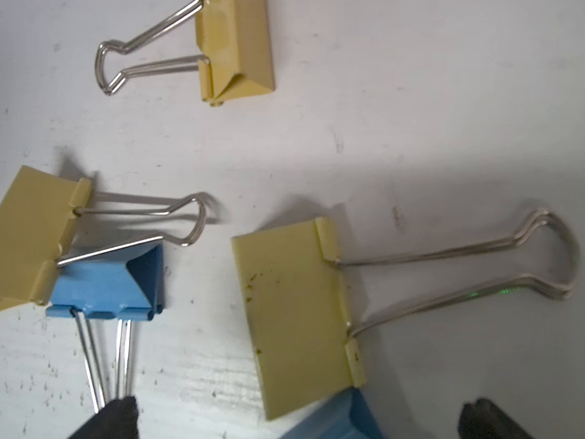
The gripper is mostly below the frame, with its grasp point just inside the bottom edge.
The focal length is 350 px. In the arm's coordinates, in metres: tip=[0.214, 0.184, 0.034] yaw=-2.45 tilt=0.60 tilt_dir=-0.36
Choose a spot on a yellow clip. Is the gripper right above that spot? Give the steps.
Yellow clip: pixel (11, 271)
Spot straight below the gripper: (310, 398)
Error right in the picture ≈ -0.103 m
Error up in the picture ≈ 0.034 m
Picture right, in the arm's axes = (cos(yaw), sin(yaw)) = (cos(-2.45), sin(-2.45)) = (-0.770, -0.638)
Picture up, in the arm's axes = (-sin(yaw), cos(yaw)) = (0.638, -0.770)
Move = error right × picture right + error up × picture up = -0.103 × (-0.770, -0.638) + 0.034 × (0.638, -0.770) = (0.101, 0.040) m
New position = tip + move = (0.214, 0.184) + (0.101, 0.040) = (0.315, 0.224) m
Distance to move = √(0.101² + 0.040²) = 0.109 m
Lined up (within 0.02 m)? 0.109 ≥ 0.02, so no
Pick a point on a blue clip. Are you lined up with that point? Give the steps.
Blue clip: pixel (110, 286)
Spot straight below the gripper: (310, 398)
Error right in the picture ≈ -0.079 m
Error up in the picture ≈ 0.027 m
Picture right, in the arm's axes = (cos(yaw), sin(yaw)) = (cos(-2.45), sin(-2.45)) = (-0.770, -0.638)
Picture up, in the arm's axes = (-sin(yaw), cos(yaw)) = (0.638, -0.770)
Move = error right × picture right + error up × picture up = -0.079 × (-0.770, -0.638) + 0.027 × (0.638, -0.770) = (0.078, 0.030) m
New position = tip + move = (0.214, 0.184) + (0.078, 0.030) = (0.292, 0.214) m
Distance to move = √(0.078² + 0.030²) = 0.084 m
Lined up (within 0.02 m)? 0.084 ≥ 0.02, so no
